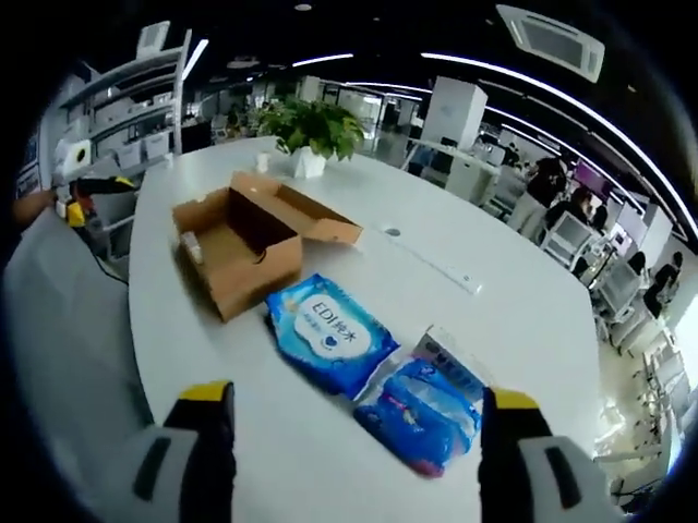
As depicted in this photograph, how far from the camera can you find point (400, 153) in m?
4.810

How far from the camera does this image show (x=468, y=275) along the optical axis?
0.489 metres

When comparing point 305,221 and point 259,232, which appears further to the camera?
point 305,221

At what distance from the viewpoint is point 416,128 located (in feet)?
15.887

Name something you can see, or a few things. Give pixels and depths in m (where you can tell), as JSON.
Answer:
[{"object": "soft blue pack", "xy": [331, 345], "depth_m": 0.272}, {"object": "green plant", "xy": [311, 129], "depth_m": 0.617}, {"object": "box", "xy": [235, 256]}]

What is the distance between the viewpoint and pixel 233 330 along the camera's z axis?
292 mm

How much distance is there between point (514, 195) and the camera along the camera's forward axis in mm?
2281

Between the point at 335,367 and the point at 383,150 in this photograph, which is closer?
the point at 335,367

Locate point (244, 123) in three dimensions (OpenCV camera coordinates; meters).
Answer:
(-3.078, -4.255, 4.577)

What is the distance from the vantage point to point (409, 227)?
1.988 feet

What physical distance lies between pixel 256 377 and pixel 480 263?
55.8cm

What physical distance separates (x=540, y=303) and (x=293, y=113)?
893 mm

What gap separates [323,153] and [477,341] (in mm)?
702

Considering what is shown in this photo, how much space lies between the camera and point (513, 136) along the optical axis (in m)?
4.186

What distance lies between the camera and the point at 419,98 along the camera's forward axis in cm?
446.3

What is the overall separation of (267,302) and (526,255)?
81.2 centimetres

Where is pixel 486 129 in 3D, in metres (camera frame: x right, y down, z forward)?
(3.528, -4.167, 4.558)

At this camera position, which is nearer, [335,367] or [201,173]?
[335,367]
